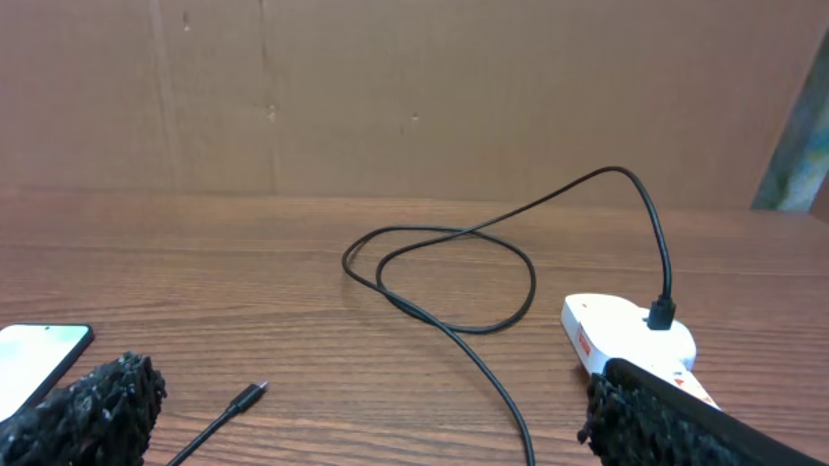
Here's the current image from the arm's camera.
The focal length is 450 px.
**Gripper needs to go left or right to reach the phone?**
left

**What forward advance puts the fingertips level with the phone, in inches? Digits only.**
6.9

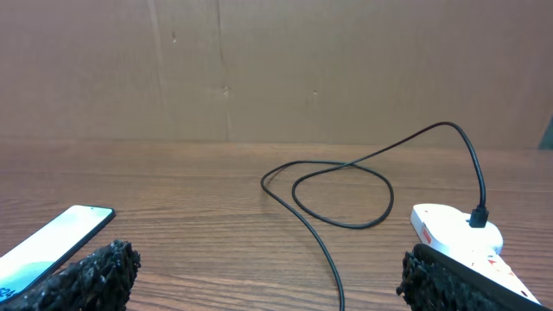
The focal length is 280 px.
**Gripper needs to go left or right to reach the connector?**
right

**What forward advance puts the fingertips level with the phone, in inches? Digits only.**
6.6

